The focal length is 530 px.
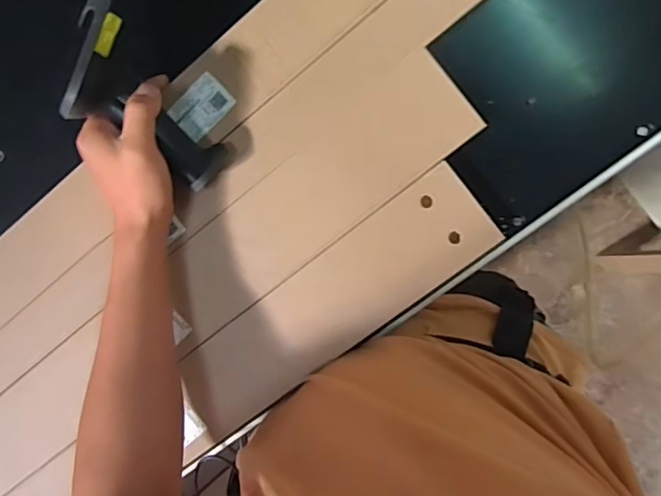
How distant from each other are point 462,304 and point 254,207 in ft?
0.81

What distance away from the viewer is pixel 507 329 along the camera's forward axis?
53.3 centimetres

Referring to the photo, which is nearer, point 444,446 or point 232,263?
point 444,446

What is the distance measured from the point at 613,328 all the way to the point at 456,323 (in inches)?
46.31

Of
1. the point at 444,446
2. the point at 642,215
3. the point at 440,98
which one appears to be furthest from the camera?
the point at 642,215

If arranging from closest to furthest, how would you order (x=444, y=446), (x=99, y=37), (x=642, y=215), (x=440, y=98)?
(x=444, y=446) → (x=99, y=37) → (x=440, y=98) → (x=642, y=215)

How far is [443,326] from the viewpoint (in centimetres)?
54.1

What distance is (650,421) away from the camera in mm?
1512

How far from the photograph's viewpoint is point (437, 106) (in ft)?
1.53

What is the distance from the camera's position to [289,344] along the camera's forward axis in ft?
1.62

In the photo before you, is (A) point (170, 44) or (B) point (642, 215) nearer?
(A) point (170, 44)

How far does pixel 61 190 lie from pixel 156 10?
19.4cm

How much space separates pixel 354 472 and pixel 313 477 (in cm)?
2.8

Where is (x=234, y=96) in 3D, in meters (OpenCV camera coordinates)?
(-0.088, -0.137, 0.472)

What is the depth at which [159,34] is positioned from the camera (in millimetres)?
487

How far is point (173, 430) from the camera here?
431 millimetres

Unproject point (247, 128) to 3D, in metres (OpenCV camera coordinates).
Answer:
(-0.076, -0.108, 0.473)

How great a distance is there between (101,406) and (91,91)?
249mm

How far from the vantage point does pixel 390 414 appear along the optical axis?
15.00 inches

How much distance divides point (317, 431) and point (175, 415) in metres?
0.13

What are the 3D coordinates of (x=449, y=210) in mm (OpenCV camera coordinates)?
(102, -32, 477)

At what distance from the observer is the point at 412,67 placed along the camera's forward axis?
46.3cm
